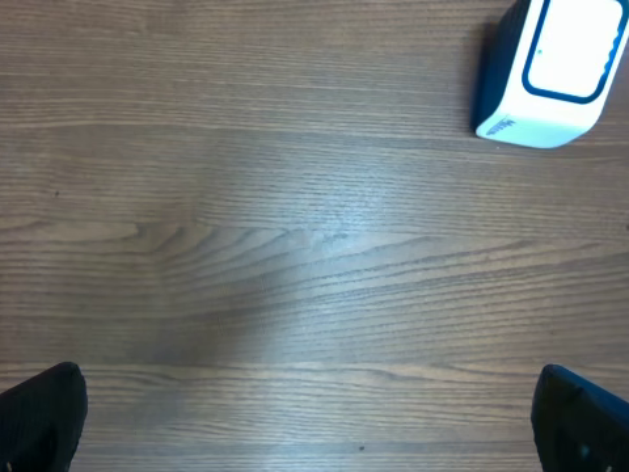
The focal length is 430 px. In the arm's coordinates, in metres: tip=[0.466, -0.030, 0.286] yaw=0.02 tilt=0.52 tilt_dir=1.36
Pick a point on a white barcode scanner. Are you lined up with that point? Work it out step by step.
White barcode scanner: pixel (561, 37)
Going straight down, the gripper lands at: (260, 290)
Offset right in the picture ≈ 0.234 m
Offset up in the picture ≈ 0.207 m
Picture right, in the arm's axes = (cos(yaw), sin(yaw)) = (cos(0.02), sin(0.02)) = (1.000, 0.020)
Picture up, in the arm's axes = (-sin(yaw), cos(yaw)) = (-0.020, 1.000)
Move = offset right * picture right + offset up * picture up = 0.234 * (1.000, 0.020) + 0.207 * (-0.020, 1.000) = (0.230, 0.212) m
New position = tip + move = (0.466, -0.030) + (0.230, 0.212) = (0.696, 0.182) m
Length of the move = sqrt(0.230^2 + 0.212^2) = 0.313 m
Lined up (within 0.02 m)? 0.313 >= 0.02, so no
